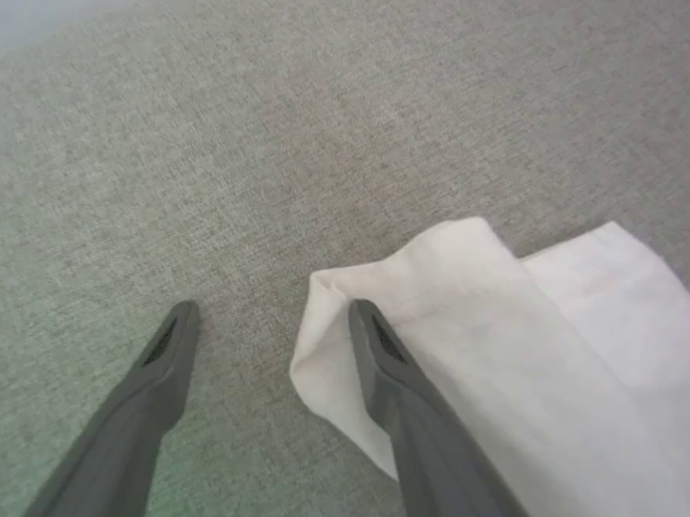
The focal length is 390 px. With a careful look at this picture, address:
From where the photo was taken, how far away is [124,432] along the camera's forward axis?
0.060m

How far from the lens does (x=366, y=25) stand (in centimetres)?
15.4

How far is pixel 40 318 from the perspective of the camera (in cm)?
9.9

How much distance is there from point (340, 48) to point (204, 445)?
0.469ft

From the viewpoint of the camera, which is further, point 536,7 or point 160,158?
point 536,7

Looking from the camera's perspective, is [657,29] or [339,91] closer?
[339,91]

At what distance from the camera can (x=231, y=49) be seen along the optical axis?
0.459 feet

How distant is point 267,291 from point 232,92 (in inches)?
2.91

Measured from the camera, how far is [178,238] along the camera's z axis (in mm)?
114

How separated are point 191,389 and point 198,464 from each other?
0.019m

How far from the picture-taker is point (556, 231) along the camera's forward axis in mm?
135

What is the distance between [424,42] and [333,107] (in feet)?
0.162

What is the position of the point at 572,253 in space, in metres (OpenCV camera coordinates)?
(0.067, -0.001, 0.125)

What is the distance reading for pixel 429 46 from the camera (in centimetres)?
15.4

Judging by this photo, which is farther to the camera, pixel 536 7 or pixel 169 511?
pixel 536 7

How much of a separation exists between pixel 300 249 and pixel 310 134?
0.042 meters

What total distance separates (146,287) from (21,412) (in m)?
0.046

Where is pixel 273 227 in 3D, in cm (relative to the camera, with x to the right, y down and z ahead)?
(-2.3, -1.0, 12.0)

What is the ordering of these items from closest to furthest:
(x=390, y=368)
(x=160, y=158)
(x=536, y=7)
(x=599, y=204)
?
(x=390, y=368)
(x=160, y=158)
(x=599, y=204)
(x=536, y=7)

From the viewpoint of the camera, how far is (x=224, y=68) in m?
0.136

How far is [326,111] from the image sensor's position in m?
0.136

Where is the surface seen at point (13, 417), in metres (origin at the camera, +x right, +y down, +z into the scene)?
(-0.088, 0.043, 0.091)

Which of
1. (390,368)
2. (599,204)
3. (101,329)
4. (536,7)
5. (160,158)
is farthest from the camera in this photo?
(536,7)
